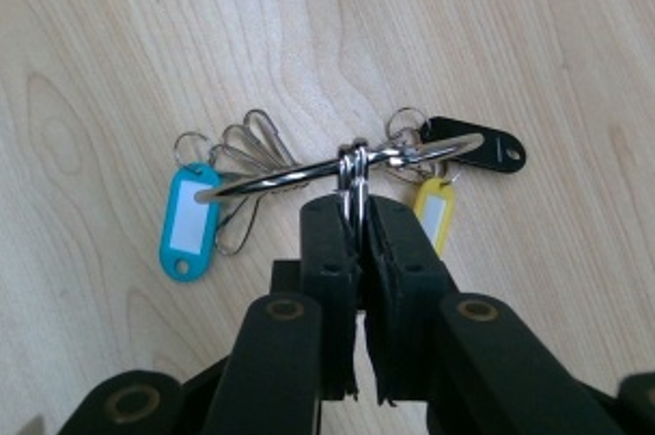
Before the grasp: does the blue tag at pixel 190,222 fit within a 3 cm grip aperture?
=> Yes.
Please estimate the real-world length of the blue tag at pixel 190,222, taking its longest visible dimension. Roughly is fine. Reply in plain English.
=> I'd put the blue tag at pixel 190,222 at 5 cm.
